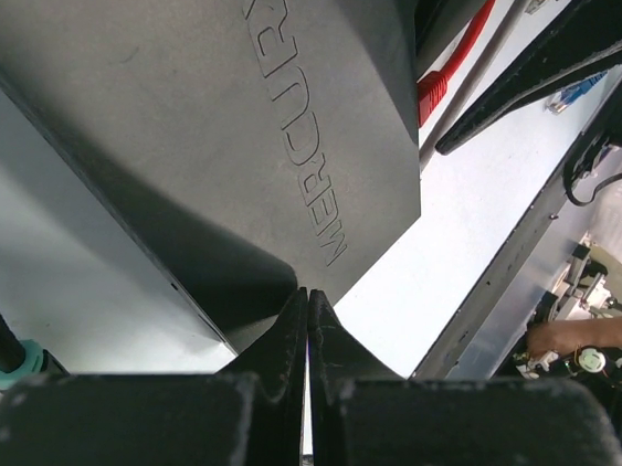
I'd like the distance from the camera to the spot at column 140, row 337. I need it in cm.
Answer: 14.1
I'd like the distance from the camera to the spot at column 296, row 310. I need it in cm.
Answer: 12.3
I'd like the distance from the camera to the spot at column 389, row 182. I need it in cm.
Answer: 16.1
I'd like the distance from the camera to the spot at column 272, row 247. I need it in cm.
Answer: 12.8
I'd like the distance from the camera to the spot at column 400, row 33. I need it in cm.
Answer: 12.8
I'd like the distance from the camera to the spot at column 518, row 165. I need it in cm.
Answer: 35.1
